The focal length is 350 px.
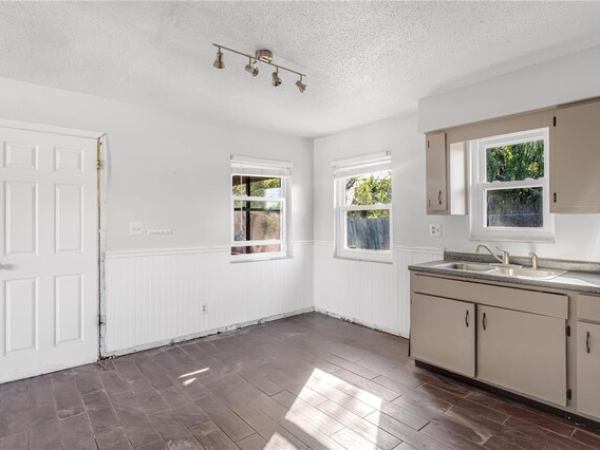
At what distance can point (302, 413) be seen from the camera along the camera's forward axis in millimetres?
2432

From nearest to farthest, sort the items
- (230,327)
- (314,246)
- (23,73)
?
(23,73)
(230,327)
(314,246)

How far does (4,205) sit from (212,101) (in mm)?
1968

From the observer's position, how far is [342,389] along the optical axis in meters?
2.77

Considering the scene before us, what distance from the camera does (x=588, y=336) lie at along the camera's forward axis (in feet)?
7.32

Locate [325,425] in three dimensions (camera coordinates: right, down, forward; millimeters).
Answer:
(168, 1296, 2290)

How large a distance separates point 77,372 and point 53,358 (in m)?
0.25

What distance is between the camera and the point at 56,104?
10.3 feet

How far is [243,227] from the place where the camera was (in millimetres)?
4504

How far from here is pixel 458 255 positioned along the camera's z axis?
3.47 meters

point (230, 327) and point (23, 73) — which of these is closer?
point (23, 73)

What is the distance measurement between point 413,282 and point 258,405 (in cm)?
167

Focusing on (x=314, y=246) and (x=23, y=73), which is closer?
(x=23, y=73)

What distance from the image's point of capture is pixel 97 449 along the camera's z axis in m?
2.07

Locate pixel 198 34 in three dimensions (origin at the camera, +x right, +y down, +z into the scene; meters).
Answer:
(-0.64, -1.19, 2.22)

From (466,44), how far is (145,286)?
351cm

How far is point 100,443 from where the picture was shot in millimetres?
2128

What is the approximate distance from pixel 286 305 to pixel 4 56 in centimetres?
377

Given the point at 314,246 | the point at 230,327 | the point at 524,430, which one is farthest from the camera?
the point at 314,246

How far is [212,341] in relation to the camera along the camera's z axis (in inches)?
153

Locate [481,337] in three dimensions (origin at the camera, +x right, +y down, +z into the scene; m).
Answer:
(1.40, 0.87, 2.72)

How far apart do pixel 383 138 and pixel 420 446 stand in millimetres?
3149
